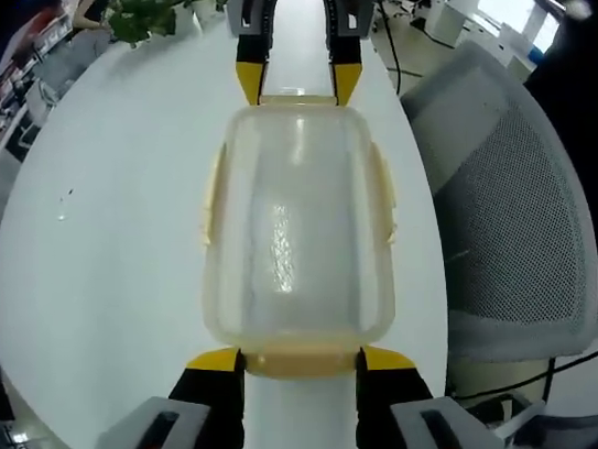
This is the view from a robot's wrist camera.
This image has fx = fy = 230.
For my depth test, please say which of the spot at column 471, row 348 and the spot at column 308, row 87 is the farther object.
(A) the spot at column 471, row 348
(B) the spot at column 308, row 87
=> (B) the spot at column 308, row 87
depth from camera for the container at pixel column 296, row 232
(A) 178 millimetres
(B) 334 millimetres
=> (A) 178 millimetres
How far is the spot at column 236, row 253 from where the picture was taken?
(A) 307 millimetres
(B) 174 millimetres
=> (B) 174 millimetres
